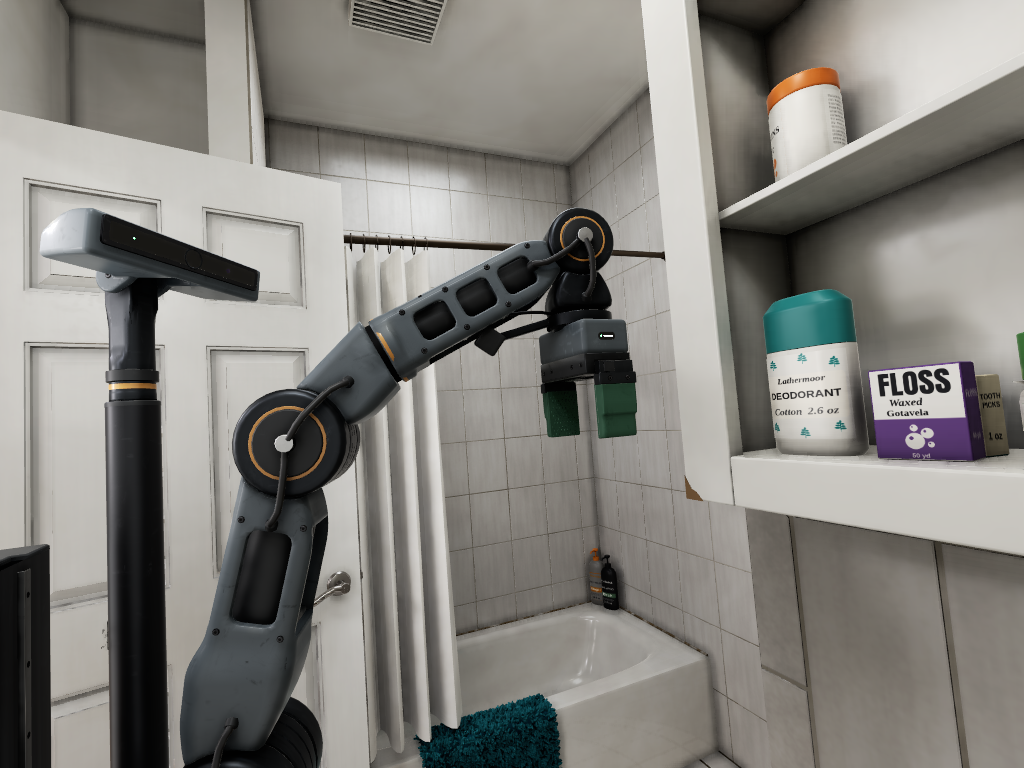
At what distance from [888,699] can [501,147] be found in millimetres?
2579

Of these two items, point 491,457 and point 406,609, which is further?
point 491,457

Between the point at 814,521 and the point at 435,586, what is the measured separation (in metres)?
1.326

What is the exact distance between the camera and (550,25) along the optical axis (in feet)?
5.657

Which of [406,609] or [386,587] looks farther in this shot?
[406,609]

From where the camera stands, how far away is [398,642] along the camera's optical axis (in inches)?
56.55

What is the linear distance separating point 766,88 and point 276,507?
0.578 metres

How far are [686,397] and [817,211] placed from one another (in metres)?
0.179

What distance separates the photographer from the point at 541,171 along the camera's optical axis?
2.645 m

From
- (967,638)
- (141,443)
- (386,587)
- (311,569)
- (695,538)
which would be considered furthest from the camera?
(695,538)

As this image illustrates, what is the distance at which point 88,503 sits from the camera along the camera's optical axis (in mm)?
1023

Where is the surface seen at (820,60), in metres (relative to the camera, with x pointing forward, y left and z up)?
(0.407, -0.257, 0.270)

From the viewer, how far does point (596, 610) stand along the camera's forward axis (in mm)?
2410

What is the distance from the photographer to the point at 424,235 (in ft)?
7.719

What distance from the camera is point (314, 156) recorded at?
7.164 ft

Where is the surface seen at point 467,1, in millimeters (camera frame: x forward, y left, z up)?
(1601, 146, 1255)

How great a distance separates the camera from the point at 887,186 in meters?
0.351

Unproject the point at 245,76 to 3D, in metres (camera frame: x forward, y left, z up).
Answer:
(1.424, 0.778, 0.897)

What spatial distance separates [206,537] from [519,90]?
1.985 metres

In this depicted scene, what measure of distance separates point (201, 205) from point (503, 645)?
2.068 meters

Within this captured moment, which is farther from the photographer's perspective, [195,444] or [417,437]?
[417,437]

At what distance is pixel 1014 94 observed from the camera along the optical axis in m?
0.250

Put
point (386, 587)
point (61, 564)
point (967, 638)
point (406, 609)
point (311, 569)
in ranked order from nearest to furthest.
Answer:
point (967, 638) → point (311, 569) → point (61, 564) → point (386, 587) → point (406, 609)
